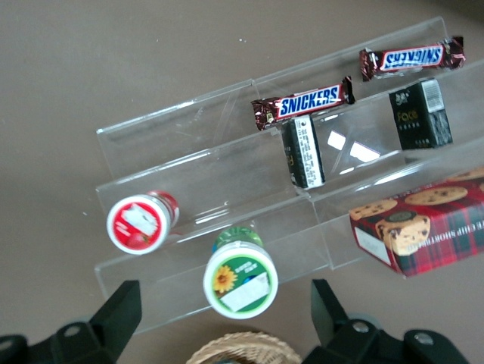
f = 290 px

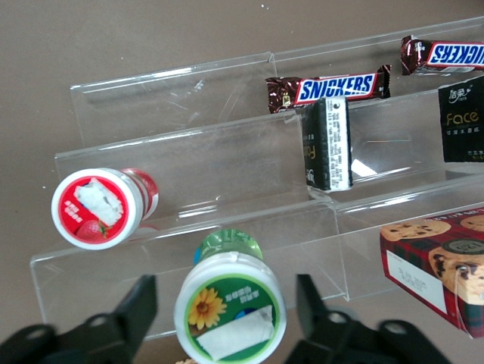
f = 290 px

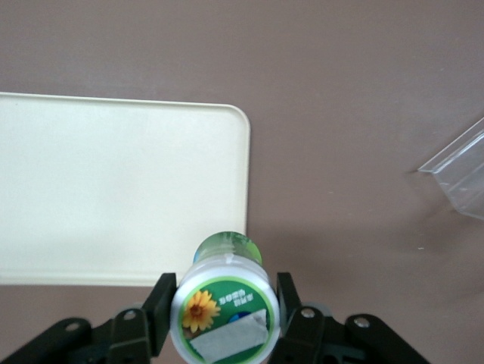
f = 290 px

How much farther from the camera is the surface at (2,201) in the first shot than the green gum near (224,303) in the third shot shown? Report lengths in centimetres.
29.1 cm
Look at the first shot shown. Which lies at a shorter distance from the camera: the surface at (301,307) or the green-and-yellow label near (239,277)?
The green-and-yellow label near (239,277)
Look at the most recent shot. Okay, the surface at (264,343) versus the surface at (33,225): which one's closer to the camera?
The surface at (264,343)
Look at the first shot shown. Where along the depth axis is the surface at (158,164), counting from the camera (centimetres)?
Approximately 43.7 cm
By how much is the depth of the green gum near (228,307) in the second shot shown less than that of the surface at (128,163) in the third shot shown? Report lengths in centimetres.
28.4 cm
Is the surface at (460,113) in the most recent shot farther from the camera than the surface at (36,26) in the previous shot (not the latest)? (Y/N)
Y
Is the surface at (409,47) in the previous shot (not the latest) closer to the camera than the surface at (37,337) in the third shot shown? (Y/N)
N
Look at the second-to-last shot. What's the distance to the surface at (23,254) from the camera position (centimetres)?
Approximately 35.5 cm
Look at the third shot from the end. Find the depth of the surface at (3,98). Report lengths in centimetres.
Approximately 42.0 cm
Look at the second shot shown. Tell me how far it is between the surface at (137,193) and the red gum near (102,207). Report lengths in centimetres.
Approximately 2.4 cm
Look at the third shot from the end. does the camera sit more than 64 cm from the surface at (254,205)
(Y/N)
N
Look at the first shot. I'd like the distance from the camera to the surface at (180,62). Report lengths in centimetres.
Approximately 43.2 cm
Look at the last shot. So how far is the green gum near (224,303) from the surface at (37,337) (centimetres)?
Approximately 7.2 cm
